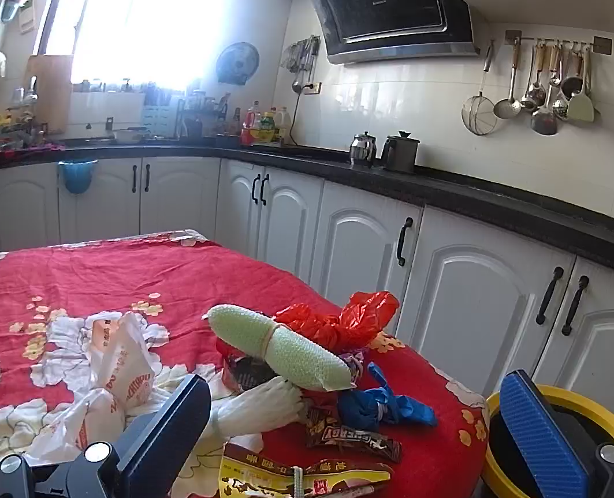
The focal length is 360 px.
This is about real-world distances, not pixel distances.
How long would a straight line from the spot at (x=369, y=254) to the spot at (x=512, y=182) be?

662 mm.

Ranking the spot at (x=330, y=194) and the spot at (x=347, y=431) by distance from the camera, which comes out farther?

The spot at (x=330, y=194).

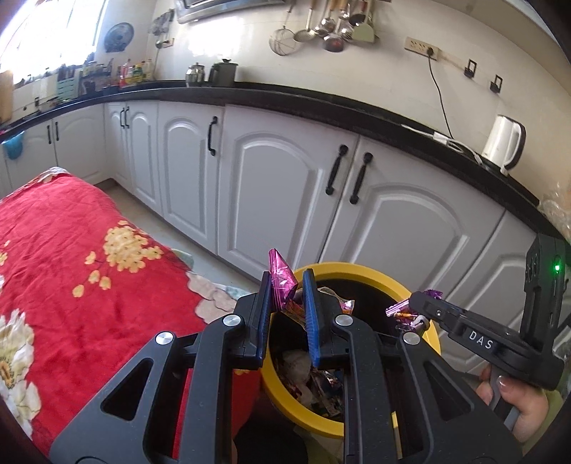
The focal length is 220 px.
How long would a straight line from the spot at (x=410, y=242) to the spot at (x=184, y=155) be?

797 mm.

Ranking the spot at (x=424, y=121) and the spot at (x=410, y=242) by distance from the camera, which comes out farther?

The spot at (x=424, y=121).

